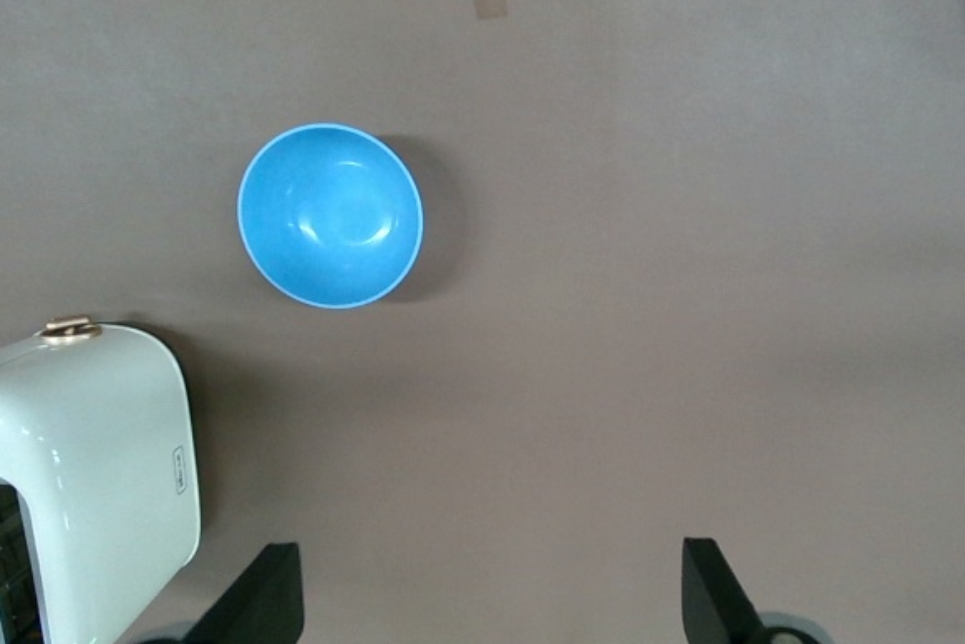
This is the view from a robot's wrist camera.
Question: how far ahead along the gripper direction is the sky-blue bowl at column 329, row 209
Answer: 356 mm

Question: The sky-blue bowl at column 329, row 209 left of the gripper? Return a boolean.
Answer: true

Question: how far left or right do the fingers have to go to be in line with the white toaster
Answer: 290 mm left

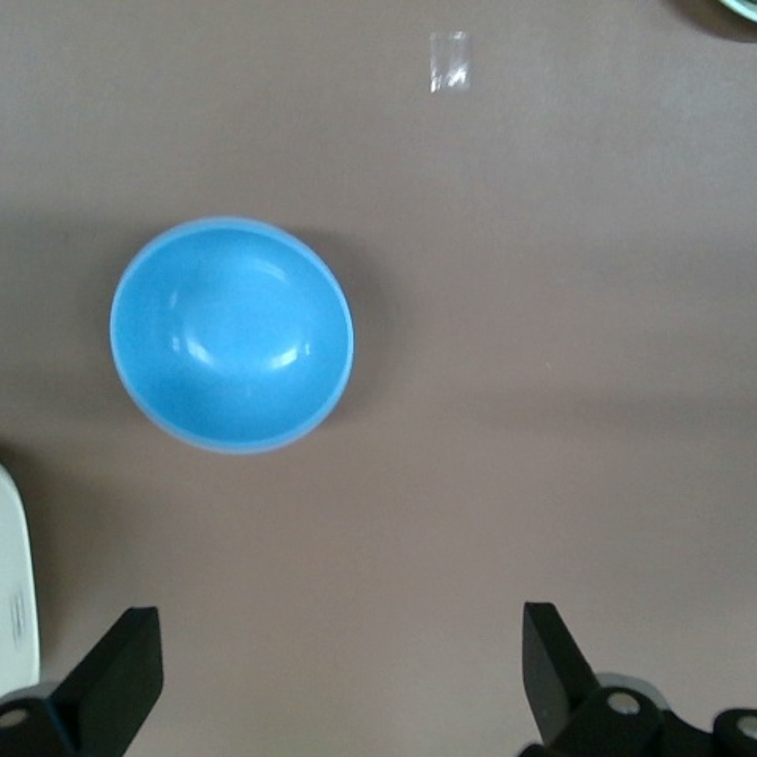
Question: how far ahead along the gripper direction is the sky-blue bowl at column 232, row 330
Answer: 229 mm

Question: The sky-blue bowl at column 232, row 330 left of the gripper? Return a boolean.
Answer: true

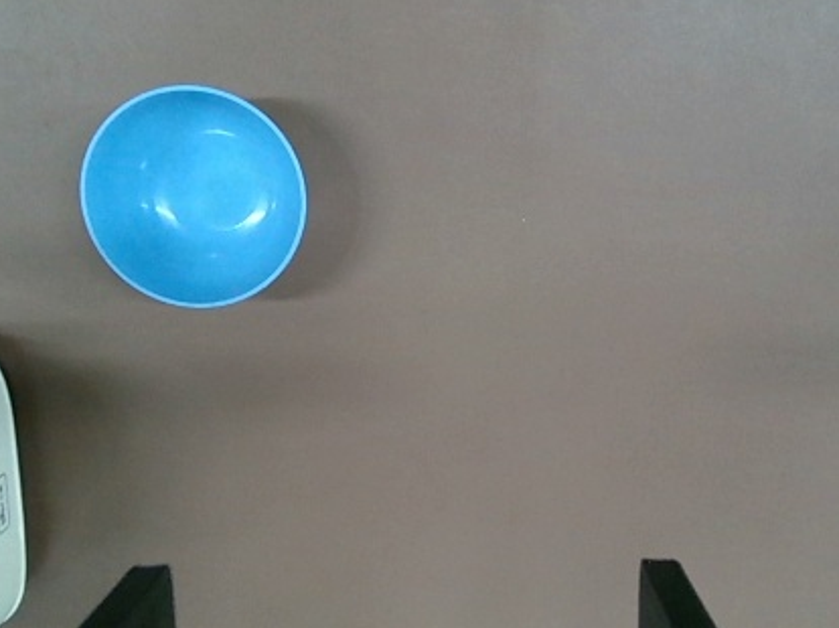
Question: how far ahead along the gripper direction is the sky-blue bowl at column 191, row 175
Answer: 357 mm

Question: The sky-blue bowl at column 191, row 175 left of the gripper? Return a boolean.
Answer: true

